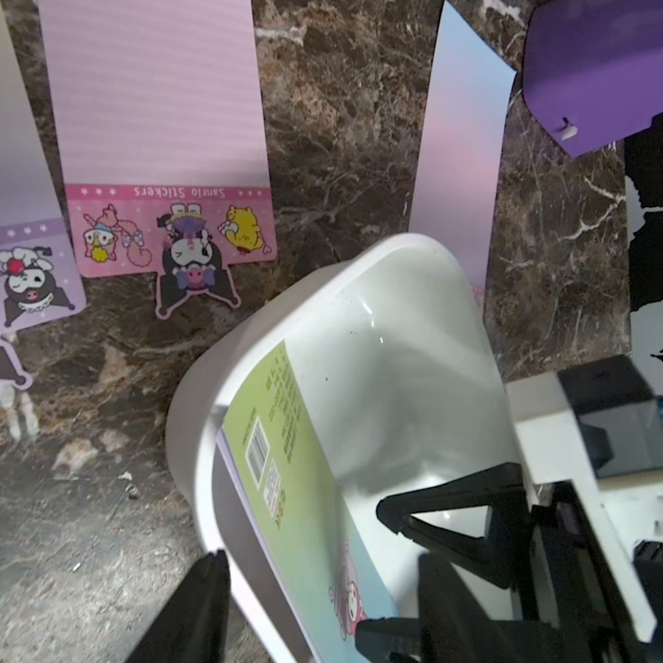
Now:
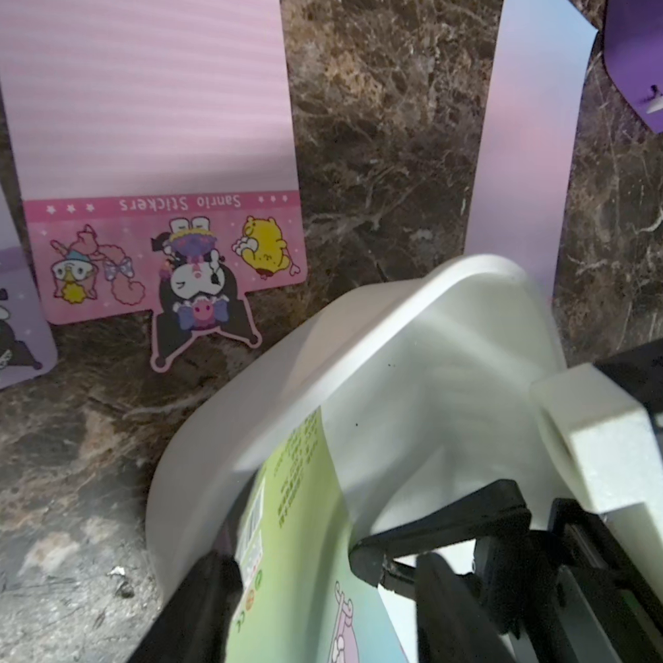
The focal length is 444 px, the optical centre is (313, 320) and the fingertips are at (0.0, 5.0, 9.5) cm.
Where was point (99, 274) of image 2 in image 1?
[118, 242]
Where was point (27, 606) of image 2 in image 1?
[57, 495]
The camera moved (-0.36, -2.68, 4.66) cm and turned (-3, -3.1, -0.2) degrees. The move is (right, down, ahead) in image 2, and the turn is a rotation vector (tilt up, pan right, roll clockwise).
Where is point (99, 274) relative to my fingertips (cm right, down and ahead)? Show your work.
Same point in image 1: (118, 242)
Lens distortion: small
Corrected for the turn = (118, 242) rotated by (3, 3.1, 0.2) degrees = (144, 219)
Parallax in y = 219 - 274 = -55 px
Pixels from centre = 219 - 320 = -101 px
Depth = (focal length * move down - pixels from centre * move ahead) / parallax = (444 * (-2.68) - (-101) * 4.66) / (-55) = (-1189.92 - (-470.66)) / (-55) = -719.26 / (-55) = 13.1 cm
Right of the camera = (x - centre x) * depth / focal length = (99 - 313) * 13.1 / 444 = -6.3 cm
Down from the camera = (y - centre y) * depth / focal length = (274 - 320) * 13.1 / 444 = -1.4 cm
Offset = (right, down, depth) - fingertips = (-6.3, -1.4, 13.1) - (0.0, 5.0, 9.5) = (-6.3, -6.4, 3.6) cm
Between the fingers? no
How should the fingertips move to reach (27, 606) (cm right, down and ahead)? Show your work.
Same point in image 1: (57, 495)
Lens distortion: small
Corrected for the turn = (57, 495) rotated by (3, 3.1, 0.2) degrees = (92, 463)
Parallax in y = 463 - 606 = -143 px
Pixels from centre = 463 - 320 = 143 px
Depth = (focal length * move down - pixels from centre * move ahead) / parallax = (444 * (-2.68) - 143 * 4.66) / (-143) = (-1189.92 - 666.38) / (-143) = -1856.3 / (-143) = 13.0 cm
Right of the camera ≈ -8.4 cm
Down from the camera ≈ 7.9 cm
Offset = (right, down, depth) - fingertips = (-8.4, 7.9, 13.0) - (0.0, 5.0, 9.5) = (-8.4, 2.9, 3.5) cm
Between the fingers? no
